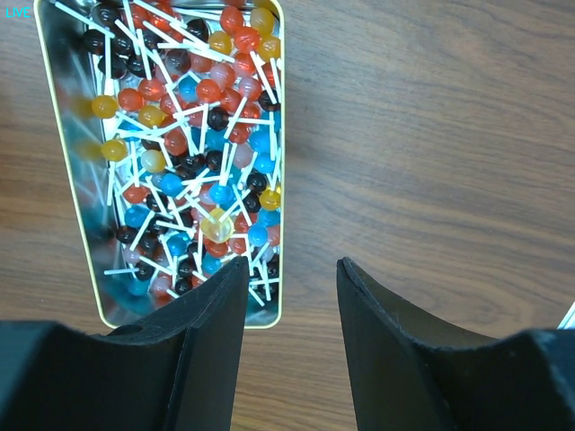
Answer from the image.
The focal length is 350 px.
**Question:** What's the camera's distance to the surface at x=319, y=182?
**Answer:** 248 millimeters.

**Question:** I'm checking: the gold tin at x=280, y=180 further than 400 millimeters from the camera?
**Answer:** Nope.

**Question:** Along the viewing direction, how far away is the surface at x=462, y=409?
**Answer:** 47 millimeters.

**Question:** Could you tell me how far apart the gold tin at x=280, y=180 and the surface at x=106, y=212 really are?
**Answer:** 113 millimeters.

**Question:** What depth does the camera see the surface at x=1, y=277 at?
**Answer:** 263 millimeters.

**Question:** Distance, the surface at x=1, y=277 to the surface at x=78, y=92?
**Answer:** 165 millimeters.

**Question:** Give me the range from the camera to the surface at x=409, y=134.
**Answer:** 238 millimeters.

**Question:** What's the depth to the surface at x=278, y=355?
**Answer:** 303 millimeters.

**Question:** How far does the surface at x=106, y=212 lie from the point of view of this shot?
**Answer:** 223 millimeters.

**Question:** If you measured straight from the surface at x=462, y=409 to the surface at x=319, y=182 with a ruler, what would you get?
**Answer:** 208 millimeters.

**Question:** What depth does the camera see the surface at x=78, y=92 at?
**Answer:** 198 millimeters.

